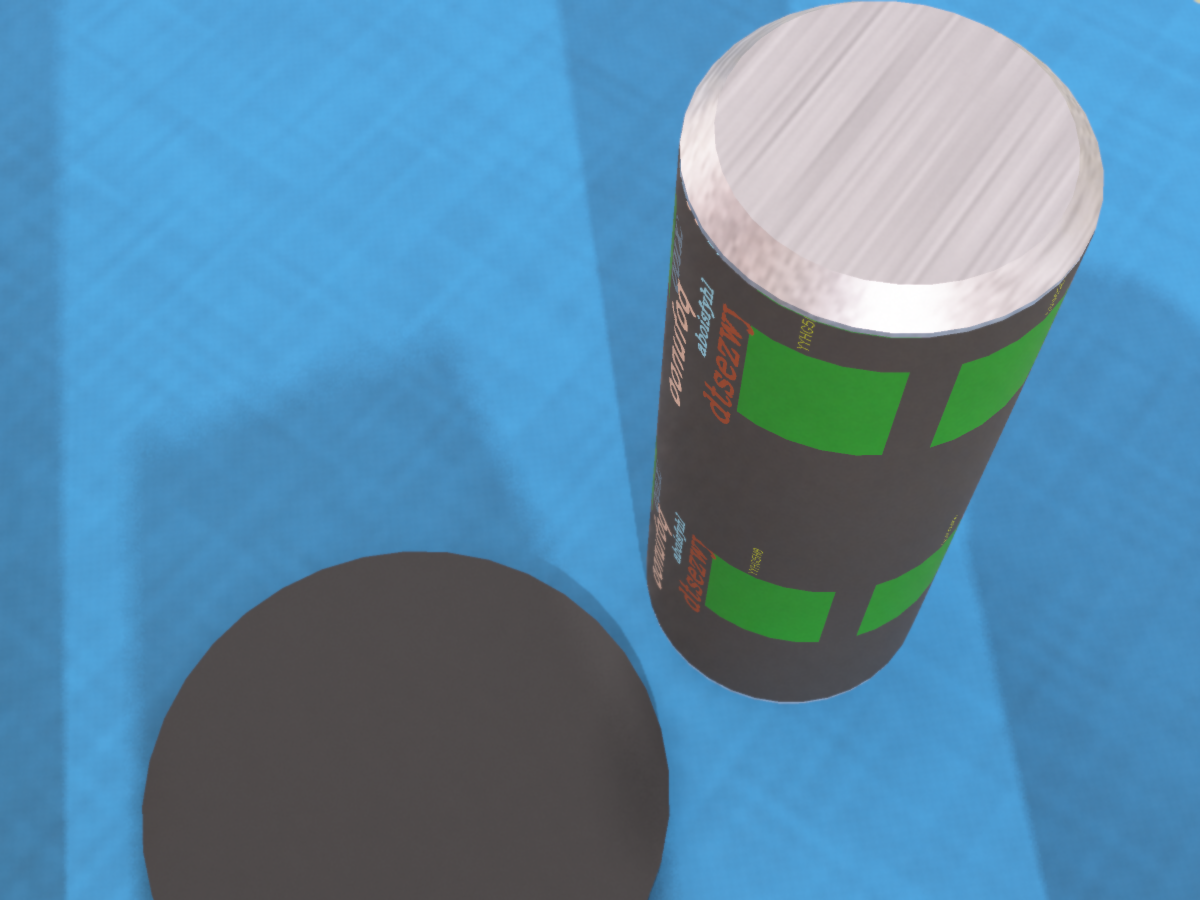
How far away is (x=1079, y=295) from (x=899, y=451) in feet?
0.50

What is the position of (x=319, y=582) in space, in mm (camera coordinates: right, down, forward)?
(-54, 26, 307)

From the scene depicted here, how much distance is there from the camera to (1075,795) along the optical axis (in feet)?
0.96

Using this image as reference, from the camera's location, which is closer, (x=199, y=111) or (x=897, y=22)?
(x=897, y=22)

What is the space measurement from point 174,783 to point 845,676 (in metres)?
0.12

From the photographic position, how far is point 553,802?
0.29 meters

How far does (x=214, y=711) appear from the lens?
29.4cm

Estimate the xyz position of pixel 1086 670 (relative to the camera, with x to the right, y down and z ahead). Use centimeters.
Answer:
(9.3, 4.2, 30.4)

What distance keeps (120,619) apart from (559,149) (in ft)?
0.47

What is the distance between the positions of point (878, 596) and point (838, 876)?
0.196 ft

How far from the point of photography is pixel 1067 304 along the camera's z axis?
345mm

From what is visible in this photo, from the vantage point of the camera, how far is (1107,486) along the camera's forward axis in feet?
1.06

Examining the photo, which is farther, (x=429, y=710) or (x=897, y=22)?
(x=429, y=710)

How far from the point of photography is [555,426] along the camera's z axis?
0.33m

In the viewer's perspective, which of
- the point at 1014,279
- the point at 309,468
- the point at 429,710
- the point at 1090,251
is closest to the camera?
the point at 1014,279

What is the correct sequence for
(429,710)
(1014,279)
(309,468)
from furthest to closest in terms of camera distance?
(309,468), (429,710), (1014,279)

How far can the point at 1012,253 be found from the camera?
0.612 feet

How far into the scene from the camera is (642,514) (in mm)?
319

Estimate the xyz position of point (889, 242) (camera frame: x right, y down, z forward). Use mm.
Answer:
(34, -25, 187)

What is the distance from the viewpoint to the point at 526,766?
0.29 m

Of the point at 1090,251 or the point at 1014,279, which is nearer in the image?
the point at 1014,279
